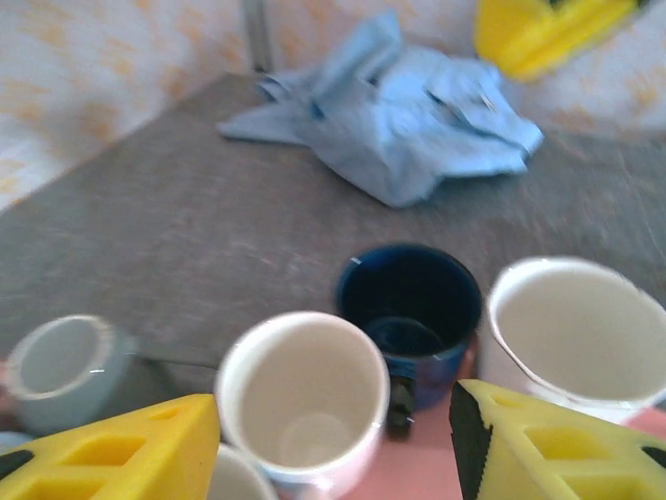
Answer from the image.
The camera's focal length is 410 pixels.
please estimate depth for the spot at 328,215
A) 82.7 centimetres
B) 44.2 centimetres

B) 44.2 centimetres

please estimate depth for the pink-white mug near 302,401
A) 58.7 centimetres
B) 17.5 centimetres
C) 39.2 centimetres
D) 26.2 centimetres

D) 26.2 centimetres

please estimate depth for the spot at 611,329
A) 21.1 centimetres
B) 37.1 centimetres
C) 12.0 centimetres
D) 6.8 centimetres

A) 21.1 centimetres

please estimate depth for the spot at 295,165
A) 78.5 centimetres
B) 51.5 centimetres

B) 51.5 centimetres

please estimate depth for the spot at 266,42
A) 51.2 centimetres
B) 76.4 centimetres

B) 76.4 centimetres

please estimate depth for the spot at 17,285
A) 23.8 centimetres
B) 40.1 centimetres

B) 40.1 centimetres

